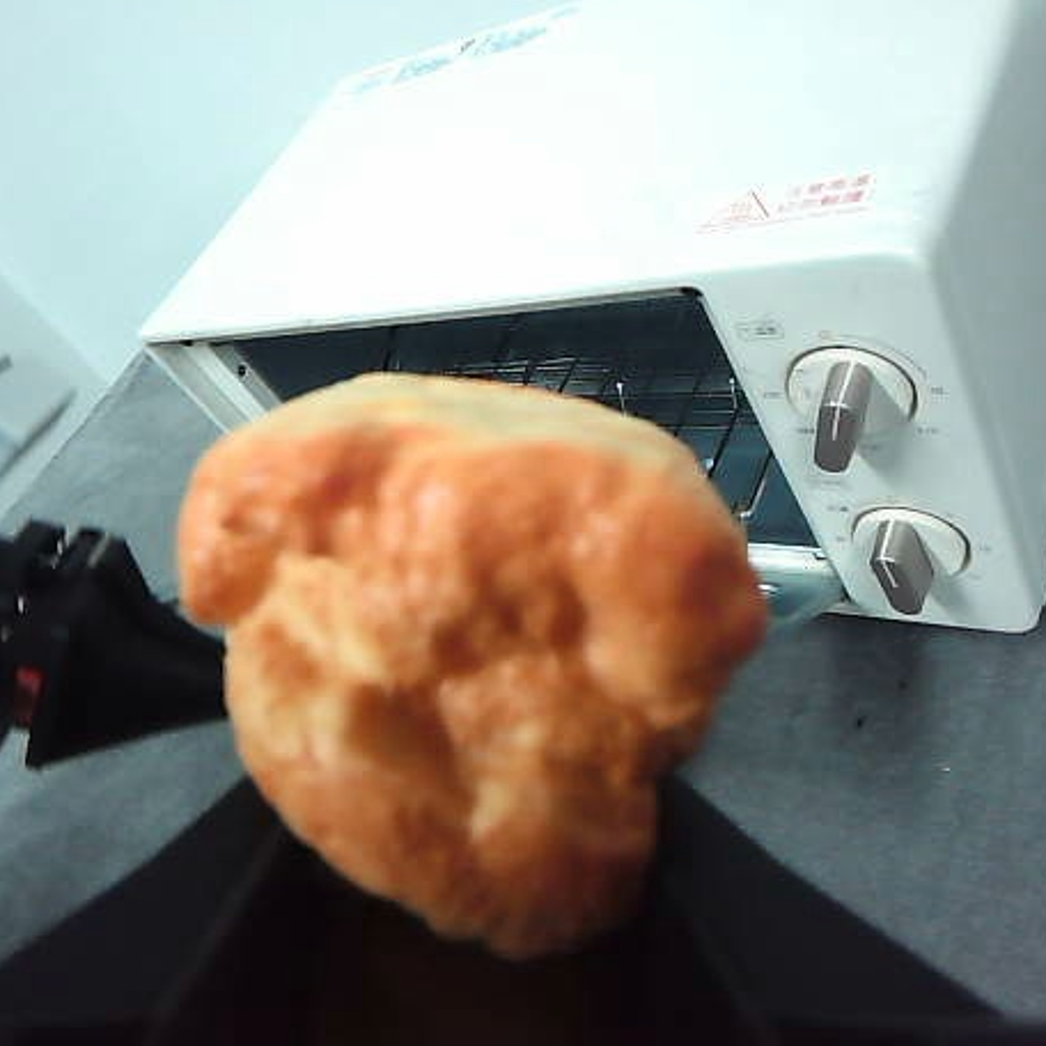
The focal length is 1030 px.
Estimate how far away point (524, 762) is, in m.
0.076
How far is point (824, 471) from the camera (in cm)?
34.3
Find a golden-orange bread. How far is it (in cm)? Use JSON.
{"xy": [485, 597], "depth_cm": 7.6}
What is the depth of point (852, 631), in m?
0.432
